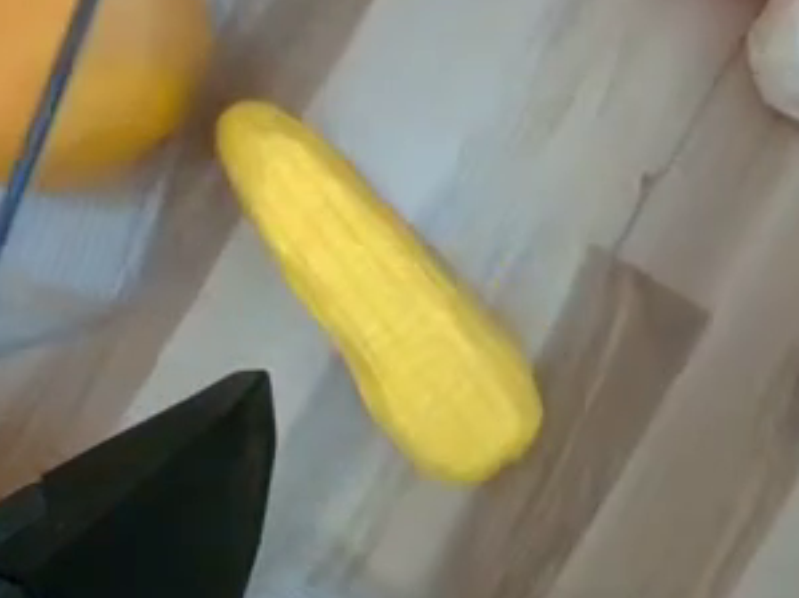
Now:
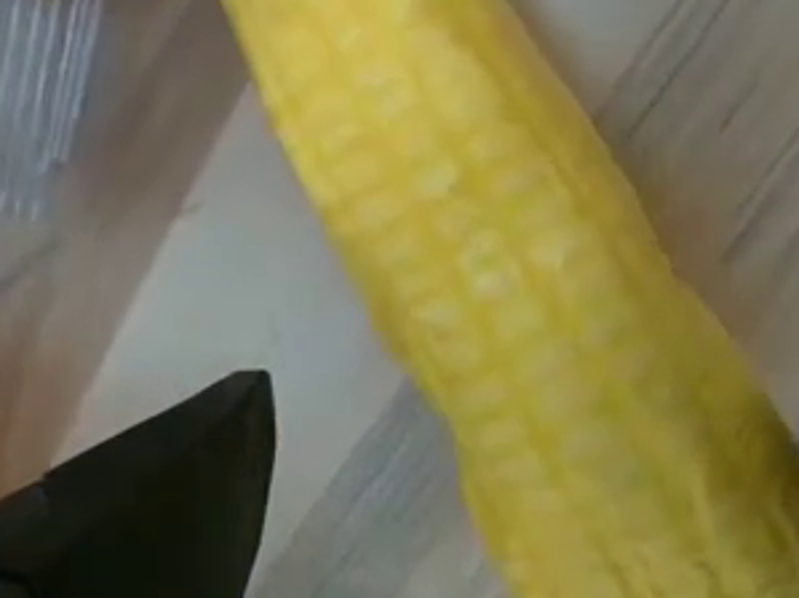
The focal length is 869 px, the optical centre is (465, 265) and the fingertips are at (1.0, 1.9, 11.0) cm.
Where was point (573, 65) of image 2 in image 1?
[399, 206]
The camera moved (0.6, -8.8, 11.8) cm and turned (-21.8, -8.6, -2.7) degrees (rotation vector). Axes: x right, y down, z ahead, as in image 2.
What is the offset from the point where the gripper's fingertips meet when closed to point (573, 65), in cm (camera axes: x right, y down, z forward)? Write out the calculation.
Same point in image 1: (399, 206)
Lens distortion: small
Corrected for the turn = (399, 206) rotated by (21.8, 8.6, 2.7) degrees = (543, -154)
Disparity in y = -154 - 65 = -219 px
Pixels from centre = -154 - 265 = -419 px
Depth = (focal length · move down - pixels from centre · move ahead) / disparity = (869 · (-8.8) - (-419) · 11.8) / (-219) = (-7647.2 - (-4944.2)) / (-219) = -2703 / (-219) = 12.3 cm
Right of the camera = (x - centre x) · depth / focal length = (573 - 465) · 12.3 / 869 = 1.5 cm
Down from the camera = (y - centre y) · depth / focal length = (65 - 265) · 12.3 / 869 = -2.8 cm
Offset = (right, down, depth) - fingertips = (1.5, -2.8, 12.3) - (1.0, 1.9, 11.0) = (0.5, -4.7, 1.3) cm
Between the fingers? no
